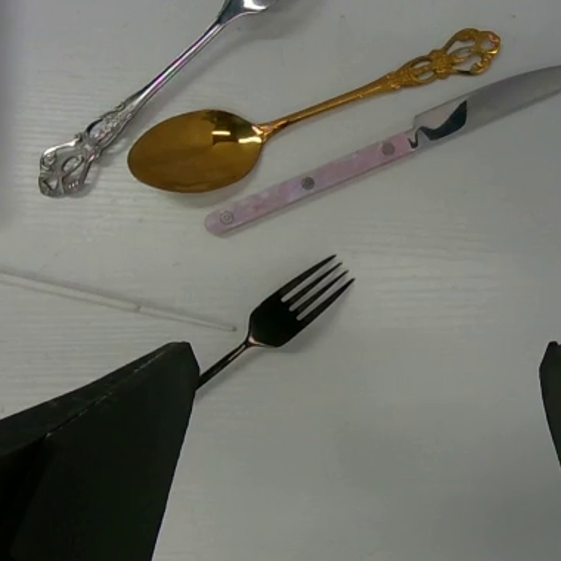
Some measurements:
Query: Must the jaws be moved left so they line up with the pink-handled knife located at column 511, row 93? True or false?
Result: False
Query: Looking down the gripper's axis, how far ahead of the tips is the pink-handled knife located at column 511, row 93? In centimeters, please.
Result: 20.2 centimeters
